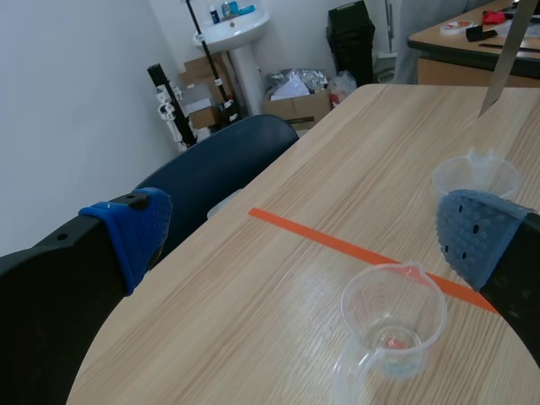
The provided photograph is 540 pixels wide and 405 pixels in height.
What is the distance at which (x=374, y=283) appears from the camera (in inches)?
13.25

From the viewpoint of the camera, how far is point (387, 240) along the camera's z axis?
1.573 ft

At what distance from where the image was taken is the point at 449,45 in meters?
0.917

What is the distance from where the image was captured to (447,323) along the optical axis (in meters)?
0.366

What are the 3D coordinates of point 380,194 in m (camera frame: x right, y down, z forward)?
(0.180, -0.023, 0.558)

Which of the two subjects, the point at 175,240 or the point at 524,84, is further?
the point at 524,84

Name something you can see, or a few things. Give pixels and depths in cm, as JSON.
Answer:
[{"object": "empty cup", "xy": [392, 329], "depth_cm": 37.6}]

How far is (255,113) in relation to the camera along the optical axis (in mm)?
2547

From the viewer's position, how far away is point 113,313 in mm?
521

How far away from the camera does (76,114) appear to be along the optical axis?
164.6 cm

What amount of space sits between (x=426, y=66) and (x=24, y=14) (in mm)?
1671

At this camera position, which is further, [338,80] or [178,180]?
[338,80]

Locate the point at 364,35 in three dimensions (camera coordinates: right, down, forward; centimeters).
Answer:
(63.2, -118.6, 226.1)

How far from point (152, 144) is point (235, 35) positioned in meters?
0.893

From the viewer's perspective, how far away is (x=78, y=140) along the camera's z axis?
5.411 feet

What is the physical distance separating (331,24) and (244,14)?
0.625 meters

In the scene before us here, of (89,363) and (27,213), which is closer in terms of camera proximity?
(89,363)

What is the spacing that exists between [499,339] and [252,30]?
2271 mm
